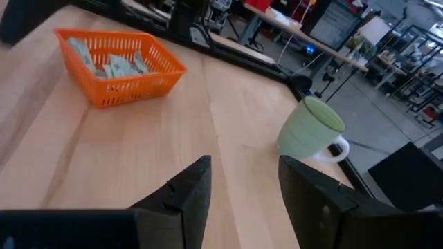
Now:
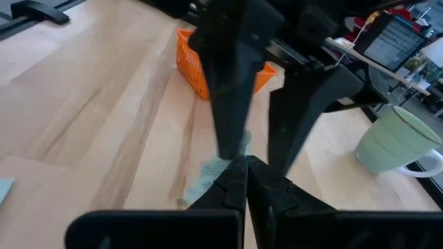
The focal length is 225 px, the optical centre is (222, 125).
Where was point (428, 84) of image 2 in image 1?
[366, 61]
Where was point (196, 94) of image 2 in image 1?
[90, 103]
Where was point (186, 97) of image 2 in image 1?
[75, 108]
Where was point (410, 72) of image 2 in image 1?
[350, 50]
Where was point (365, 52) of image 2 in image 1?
[310, 33]
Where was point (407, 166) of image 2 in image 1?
[329, 148]
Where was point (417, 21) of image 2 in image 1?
[353, 2]
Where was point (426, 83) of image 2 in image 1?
[364, 60]
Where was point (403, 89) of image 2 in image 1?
[349, 65]
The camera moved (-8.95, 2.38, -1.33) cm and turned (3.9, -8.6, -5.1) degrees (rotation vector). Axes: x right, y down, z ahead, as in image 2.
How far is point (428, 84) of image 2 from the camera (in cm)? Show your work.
Same point in image 1: (366, 61)
Lens distortion: small
Corrected for the turn = (366, 61) rotated by (-3.9, 8.6, 5.1) degrees = (421, 87)
Parallax in x = 421 - 428 = -7 px, too small to triangulate
Depth by eye ~ 237.2 cm
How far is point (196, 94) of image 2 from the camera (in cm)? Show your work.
Same point in image 1: (90, 103)
Lens distortion: small
Corrected for the turn = (90, 103) rotated by (-3.9, 8.6, 5.1) degrees = (134, 110)
Parallax in x = 134 - 196 = -62 px
Pixels from centre = 134 - 222 = -88 px
Depth = (focal length * move right - pixels from centre * move ahead) / parallax = (225 * (-8.95) - (-88) * (-1.33)) / (-62) = (-2013.75 - 117.04) / (-62) = -2130.79 / (-62) = 34.4 cm
